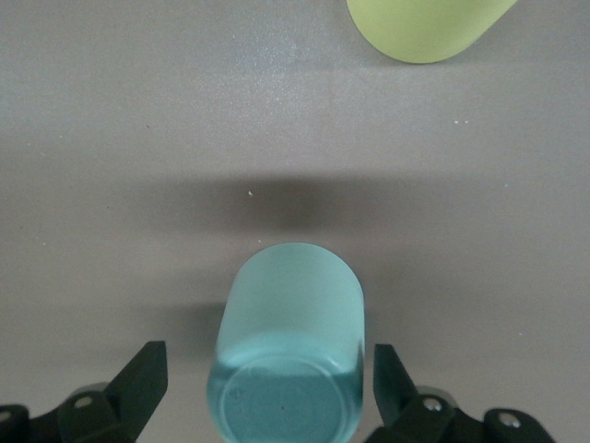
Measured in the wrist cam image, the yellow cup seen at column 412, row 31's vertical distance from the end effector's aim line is 13.8 centimeters up.
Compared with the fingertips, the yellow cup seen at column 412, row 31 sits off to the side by 5.7 centimeters right.
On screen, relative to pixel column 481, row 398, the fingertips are higher.
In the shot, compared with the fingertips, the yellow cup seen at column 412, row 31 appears higher.
